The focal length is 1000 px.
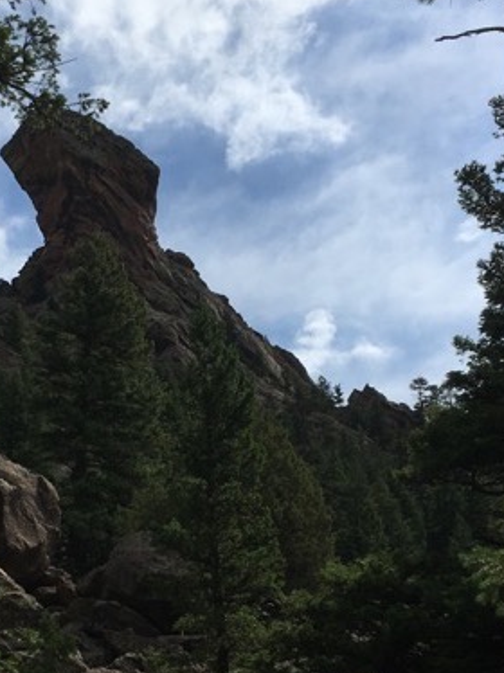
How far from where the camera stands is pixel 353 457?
72767 millimetres

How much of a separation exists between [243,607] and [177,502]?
3.86 m

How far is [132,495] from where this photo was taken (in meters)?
40.4

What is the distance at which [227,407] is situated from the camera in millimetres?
29806

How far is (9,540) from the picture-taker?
2915cm

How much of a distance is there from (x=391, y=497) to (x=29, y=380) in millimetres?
22954

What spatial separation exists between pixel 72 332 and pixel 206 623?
20740 mm

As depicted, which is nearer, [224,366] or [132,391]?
[224,366]

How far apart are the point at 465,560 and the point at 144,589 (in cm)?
2261

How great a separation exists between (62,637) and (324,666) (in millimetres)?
7203

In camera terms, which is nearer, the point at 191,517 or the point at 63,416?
the point at 191,517

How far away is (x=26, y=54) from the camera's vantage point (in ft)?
30.7

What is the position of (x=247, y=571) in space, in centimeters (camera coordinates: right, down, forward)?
(-11, 630, 2652)

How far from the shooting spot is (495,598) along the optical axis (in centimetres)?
891

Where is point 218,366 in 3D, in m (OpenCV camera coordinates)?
(-1.03, 0.93, 30.78)

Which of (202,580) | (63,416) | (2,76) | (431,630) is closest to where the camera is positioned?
(2,76)

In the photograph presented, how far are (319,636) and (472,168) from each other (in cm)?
1119

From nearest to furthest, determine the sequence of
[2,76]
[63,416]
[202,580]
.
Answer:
1. [2,76]
2. [202,580]
3. [63,416]

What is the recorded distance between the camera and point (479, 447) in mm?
19206

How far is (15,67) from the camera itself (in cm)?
930

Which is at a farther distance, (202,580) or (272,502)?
(272,502)

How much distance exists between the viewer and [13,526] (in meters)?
29.5

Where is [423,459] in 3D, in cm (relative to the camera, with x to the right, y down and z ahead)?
(332, 243, 1983)
